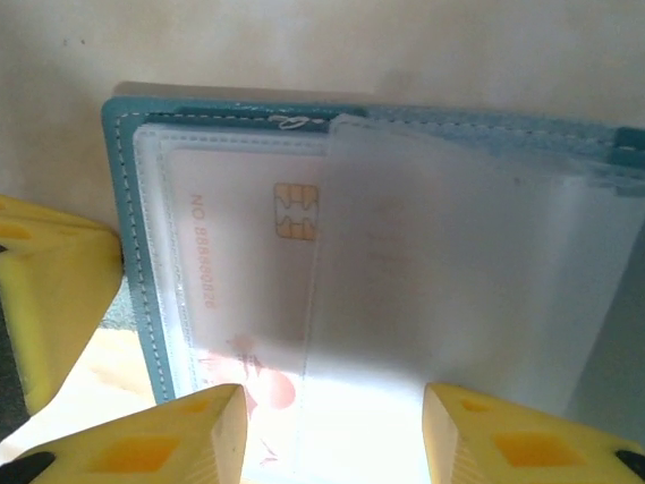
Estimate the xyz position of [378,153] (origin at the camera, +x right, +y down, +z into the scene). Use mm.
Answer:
(10, -15, 78)

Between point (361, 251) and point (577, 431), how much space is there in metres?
0.046

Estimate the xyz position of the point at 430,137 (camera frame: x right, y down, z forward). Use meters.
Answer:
(0.019, -0.018, 0.077)

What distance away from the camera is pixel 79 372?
0.143 meters

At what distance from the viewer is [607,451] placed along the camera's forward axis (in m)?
0.062

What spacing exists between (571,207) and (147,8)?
8.9 centimetres

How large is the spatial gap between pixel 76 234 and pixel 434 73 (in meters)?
0.083

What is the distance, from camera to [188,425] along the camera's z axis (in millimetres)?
73

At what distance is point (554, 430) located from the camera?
0.069 meters

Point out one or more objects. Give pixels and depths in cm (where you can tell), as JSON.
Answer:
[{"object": "clear sleeve", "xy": [458, 266]}, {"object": "pale chip card", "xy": [240, 266], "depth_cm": 9.4}]

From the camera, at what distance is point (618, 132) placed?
74 mm

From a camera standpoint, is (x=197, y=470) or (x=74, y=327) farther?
(x=74, y=327)

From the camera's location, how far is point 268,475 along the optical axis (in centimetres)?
12.2

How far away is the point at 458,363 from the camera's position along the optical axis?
0.090 m

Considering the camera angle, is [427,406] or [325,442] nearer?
[427,406]

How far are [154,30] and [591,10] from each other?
3.15 inches

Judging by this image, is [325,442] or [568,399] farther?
[325,442]

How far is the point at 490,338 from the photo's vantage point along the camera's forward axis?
0.283 feet
